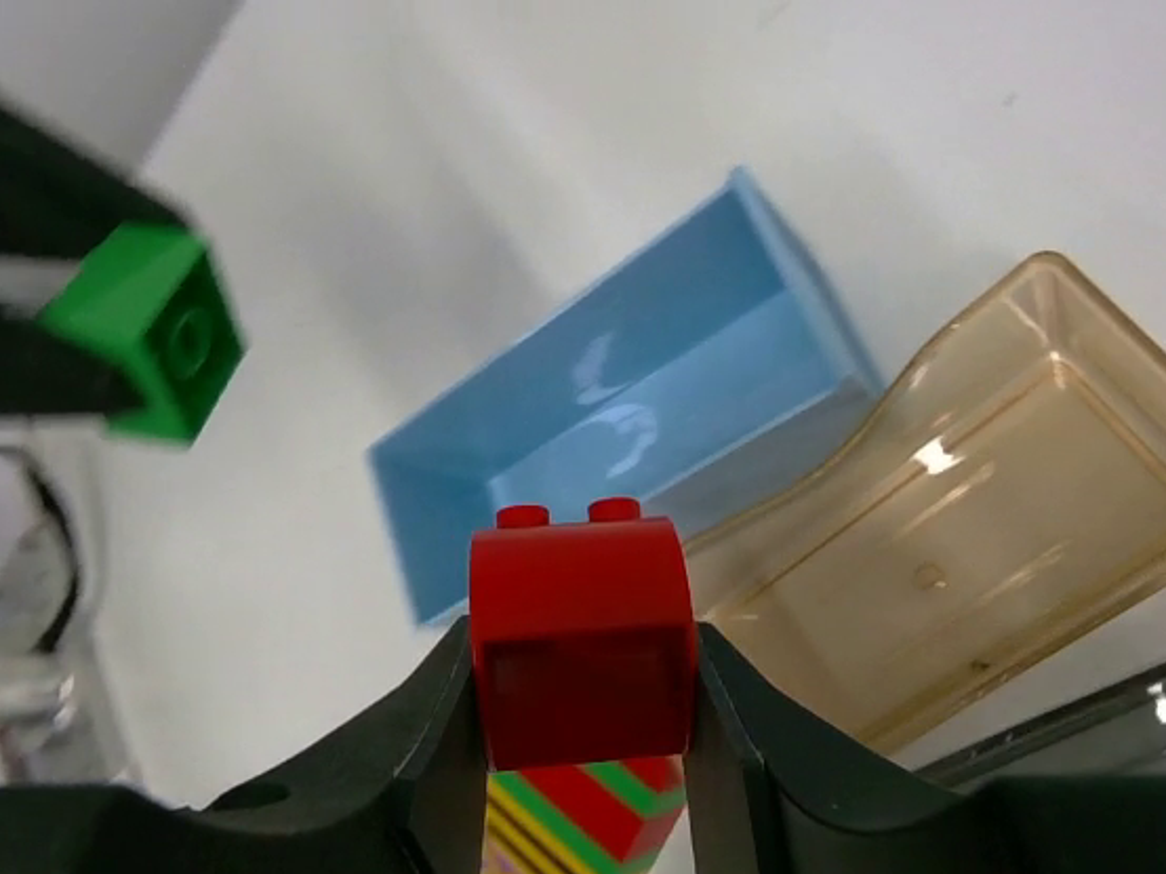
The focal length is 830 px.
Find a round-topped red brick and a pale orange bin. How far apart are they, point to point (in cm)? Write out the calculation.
Round-topped red brick: pixel (584, 643), depth ≈ 11.4 cm
Pale orange bin: pixel (1011, 485), depth ≈ 25.7 cm
Difference in the image plane ≈ 13.2 cm
Depth difference = 25.7 − 11.4 = 14.3 cm
Total distance = √(difference in the image plane² + depth difference²) = √(13.2² + 14.3²) = 19.5 cm
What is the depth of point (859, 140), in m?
0.297
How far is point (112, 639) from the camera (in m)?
0.516
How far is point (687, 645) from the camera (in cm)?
11.6
